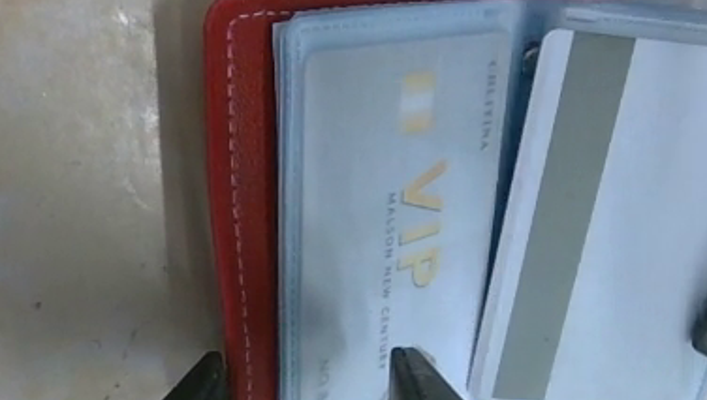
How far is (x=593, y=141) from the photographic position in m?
0.172

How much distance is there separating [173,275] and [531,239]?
0.256 ft

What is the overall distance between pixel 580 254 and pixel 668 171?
0.025 meters

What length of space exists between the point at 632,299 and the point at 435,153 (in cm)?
6.3

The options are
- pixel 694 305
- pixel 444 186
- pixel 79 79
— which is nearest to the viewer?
pixel 79 79

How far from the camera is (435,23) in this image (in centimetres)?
14.9

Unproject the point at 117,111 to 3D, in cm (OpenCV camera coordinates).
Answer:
(-3.8, -1.4, 13.1)

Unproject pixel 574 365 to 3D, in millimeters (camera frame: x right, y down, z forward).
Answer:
(51, 39, 190)

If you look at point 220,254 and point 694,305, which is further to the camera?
point 694,305

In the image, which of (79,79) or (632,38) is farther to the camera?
(632,38)

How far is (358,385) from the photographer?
162 mm

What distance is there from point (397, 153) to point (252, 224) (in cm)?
3.1

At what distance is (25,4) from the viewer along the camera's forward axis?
118 mm

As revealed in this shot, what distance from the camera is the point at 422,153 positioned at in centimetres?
15.6

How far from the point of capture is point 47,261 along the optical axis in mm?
130

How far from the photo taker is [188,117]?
5.45 inches

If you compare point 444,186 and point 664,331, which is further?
point 664,331

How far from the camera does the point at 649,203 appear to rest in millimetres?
178

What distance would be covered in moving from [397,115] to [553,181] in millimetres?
44

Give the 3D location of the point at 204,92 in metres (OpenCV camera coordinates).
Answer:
(-0.026, -0.018, 0.139)

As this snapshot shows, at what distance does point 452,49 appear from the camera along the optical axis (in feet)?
0.504

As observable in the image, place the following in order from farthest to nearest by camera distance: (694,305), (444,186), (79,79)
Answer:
(694,305), (444,186), (79,79)
